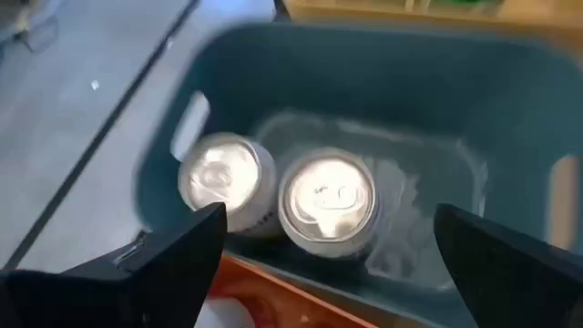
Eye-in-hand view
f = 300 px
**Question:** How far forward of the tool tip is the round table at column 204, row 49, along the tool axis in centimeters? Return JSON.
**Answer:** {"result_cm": null}

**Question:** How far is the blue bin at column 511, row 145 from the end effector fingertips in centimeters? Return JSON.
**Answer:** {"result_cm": 21.0}

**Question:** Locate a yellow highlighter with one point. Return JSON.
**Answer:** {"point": null}

